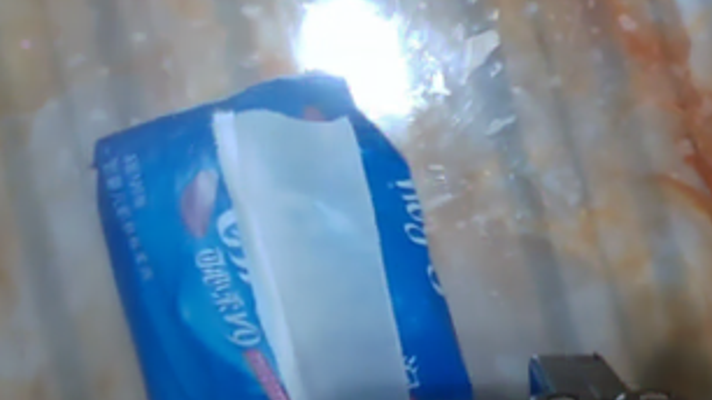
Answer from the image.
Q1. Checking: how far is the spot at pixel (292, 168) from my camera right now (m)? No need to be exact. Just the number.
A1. 0.34

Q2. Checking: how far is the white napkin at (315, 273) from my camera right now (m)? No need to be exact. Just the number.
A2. 0.34

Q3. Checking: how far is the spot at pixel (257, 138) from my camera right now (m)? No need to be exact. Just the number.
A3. 0.34

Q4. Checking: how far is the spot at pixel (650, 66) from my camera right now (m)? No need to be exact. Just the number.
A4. 0.40

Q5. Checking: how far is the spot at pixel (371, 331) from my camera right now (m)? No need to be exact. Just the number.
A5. 0.34

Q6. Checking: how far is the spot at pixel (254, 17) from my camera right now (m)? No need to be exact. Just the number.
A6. 0.40

